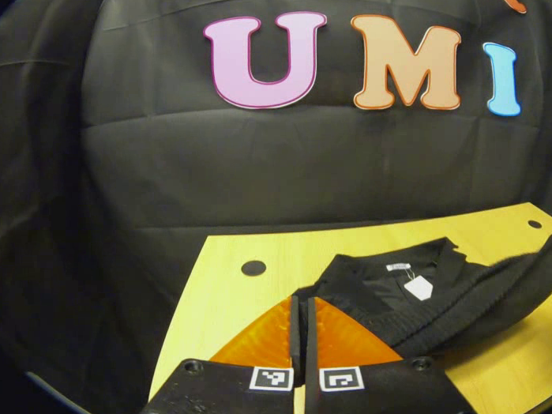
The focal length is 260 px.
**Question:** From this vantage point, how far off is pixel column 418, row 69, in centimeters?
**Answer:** Approximately 46.1 centimeters.

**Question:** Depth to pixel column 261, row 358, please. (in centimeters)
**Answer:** Approximately 8.2 centimeters.

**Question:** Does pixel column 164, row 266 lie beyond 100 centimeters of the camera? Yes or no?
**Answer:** No.

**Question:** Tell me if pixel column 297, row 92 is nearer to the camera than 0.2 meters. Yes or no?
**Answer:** No.

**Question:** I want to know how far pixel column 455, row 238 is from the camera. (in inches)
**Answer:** Approximately 19.2 inches.

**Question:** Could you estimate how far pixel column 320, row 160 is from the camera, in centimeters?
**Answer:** Approximately 60.3 centimeters.

